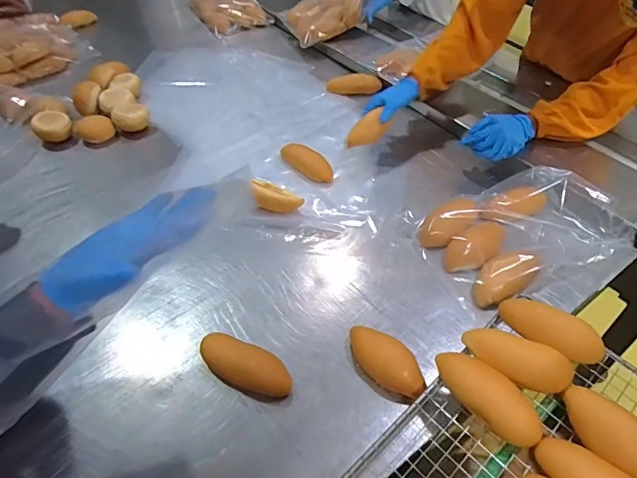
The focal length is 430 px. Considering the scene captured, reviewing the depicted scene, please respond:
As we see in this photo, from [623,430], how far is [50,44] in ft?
5.22

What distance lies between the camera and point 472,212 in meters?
0.79

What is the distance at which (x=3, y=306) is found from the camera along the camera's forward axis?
45.5cm

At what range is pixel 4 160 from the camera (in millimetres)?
1001

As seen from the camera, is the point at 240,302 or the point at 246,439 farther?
the point at 240,302

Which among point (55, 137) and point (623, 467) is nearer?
point (623, 467)

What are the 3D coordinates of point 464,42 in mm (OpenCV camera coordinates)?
(344, -460, 982)

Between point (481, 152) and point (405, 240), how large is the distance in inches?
10.97

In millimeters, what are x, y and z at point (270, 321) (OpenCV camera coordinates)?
(-77, 135, 717)

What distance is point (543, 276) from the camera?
0.72 metres

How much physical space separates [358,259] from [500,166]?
0.41 meters

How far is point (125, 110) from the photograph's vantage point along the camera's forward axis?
3.515 ft

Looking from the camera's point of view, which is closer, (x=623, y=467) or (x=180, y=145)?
(x=623, y=467)

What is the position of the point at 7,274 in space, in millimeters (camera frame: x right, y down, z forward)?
(-570, 65, 846)

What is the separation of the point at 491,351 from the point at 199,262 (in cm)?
52.0

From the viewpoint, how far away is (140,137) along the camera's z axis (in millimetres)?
1103

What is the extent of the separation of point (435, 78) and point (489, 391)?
0.74 meters

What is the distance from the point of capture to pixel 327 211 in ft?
2.85

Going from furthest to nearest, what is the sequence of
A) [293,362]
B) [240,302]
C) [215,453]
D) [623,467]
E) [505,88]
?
[505,88] > [240,302] > [293,362] > [215,453] > [623,467]

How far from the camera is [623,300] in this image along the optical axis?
37.16 inches

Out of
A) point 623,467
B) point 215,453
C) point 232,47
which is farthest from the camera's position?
point 232,47

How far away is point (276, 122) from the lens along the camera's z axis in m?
1.12

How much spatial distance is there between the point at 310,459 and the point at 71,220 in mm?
681
